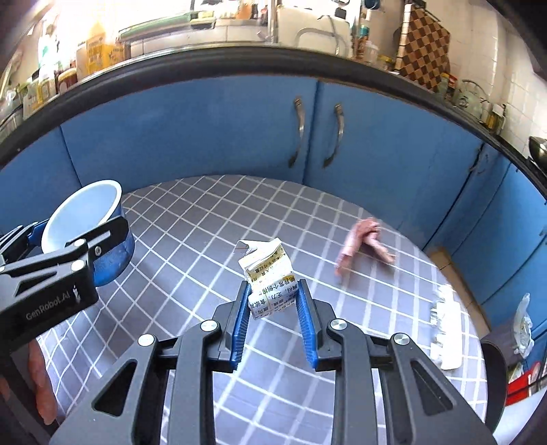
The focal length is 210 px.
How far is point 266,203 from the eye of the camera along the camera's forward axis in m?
0.245

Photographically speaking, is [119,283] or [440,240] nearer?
[119,283]

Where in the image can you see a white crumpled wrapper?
(444,328)

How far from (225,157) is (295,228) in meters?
0.147

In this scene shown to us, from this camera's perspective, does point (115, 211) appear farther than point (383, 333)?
No

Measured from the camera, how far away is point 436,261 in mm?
951

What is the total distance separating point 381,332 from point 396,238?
0.120 m

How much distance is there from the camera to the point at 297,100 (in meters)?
0.243

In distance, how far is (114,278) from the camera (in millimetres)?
134

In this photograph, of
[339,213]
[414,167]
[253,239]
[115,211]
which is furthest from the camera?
[414,167]

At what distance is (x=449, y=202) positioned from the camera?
1.967 ft

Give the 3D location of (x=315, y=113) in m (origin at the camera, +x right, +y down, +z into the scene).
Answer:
(0.061, -0.173, 0.268)

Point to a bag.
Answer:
(523, 331)

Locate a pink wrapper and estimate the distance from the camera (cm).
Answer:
(354, 242), 17.4 cm

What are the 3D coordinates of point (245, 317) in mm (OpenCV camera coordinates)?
(-13, 40, 92)

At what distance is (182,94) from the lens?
0.196 metres

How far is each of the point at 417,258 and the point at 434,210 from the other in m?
0.581

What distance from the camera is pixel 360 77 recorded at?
23.2cm

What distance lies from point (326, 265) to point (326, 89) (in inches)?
9.36

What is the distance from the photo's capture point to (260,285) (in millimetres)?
118

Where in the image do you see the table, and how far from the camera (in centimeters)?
(191,246), 19.5 centimeters
